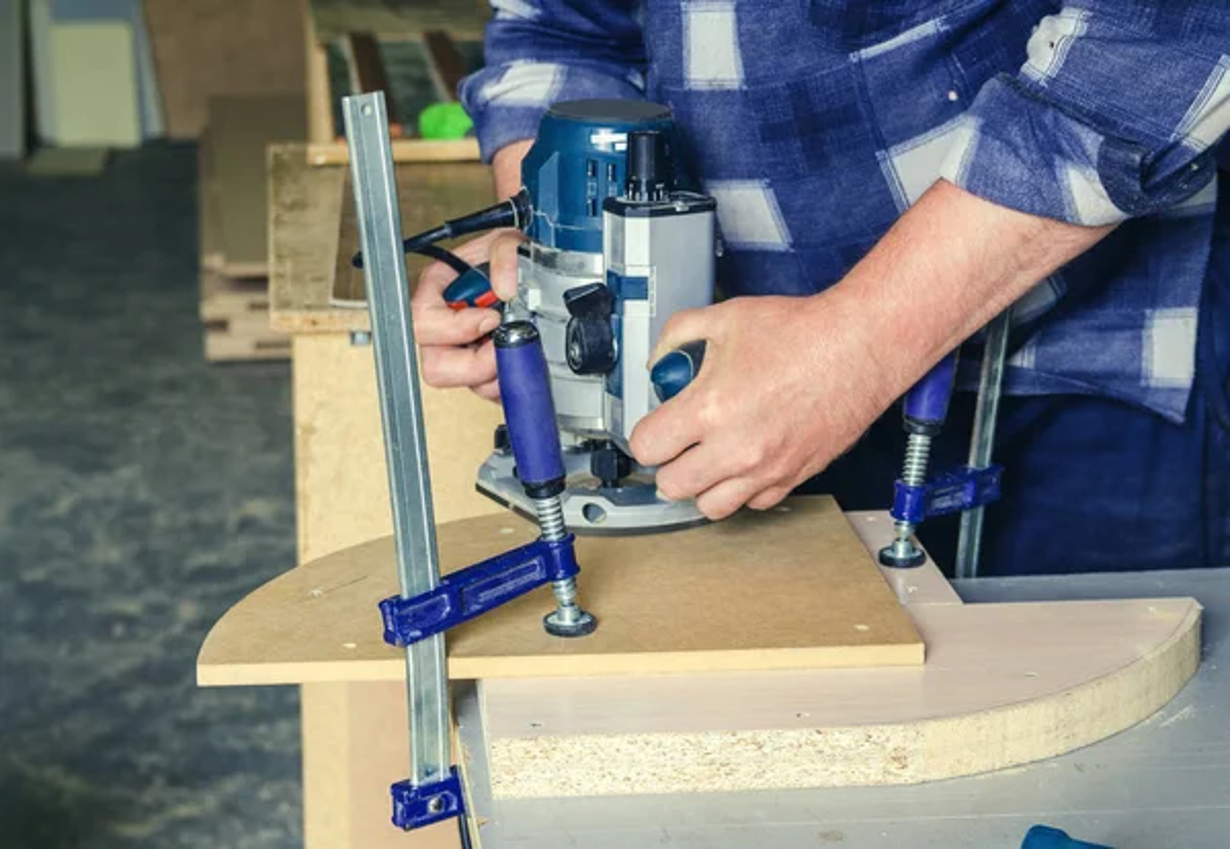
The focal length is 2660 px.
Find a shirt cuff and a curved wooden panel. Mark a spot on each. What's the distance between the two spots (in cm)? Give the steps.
Shirt cuff: pixel (1060, 163), depth ≈ 161.1 cm
Curved wooden panel: pixel (622, 585), depth ≈ 169.9 cm
Gap across the image ≈ 37.2 cm
Depth gap = 169.9 − 161.1 = 8.8 cm
Total distance = √(gap across the image² + depth gap²) = √(37.2² + 8.8²) = 38.2 cm
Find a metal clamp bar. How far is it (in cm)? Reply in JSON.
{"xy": [398, 431], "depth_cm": 151.1}
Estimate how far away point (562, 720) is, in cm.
155.7
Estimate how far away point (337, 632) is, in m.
1.620
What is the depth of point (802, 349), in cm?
166.2
